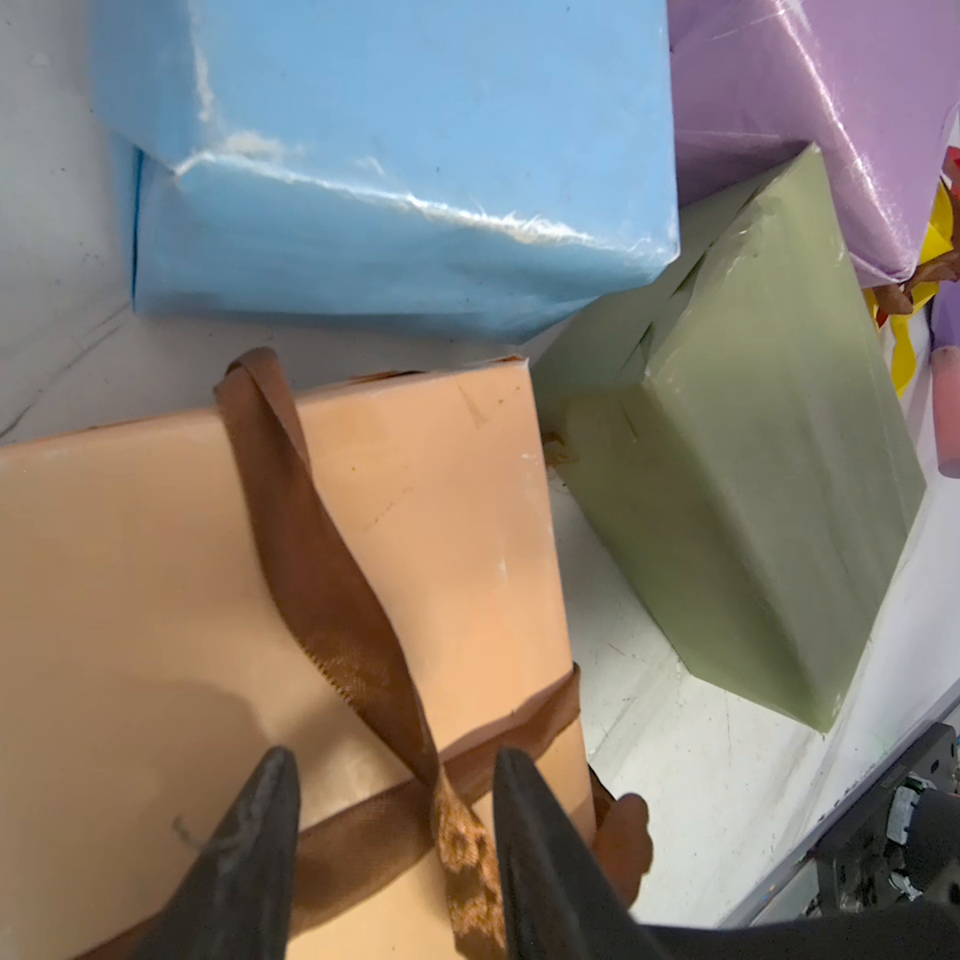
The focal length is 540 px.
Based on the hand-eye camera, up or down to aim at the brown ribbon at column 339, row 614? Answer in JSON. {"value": "up"}
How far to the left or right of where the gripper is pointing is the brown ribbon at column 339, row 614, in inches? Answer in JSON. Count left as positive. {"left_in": 0.5}
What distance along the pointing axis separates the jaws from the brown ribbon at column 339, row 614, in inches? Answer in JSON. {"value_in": 0.7}
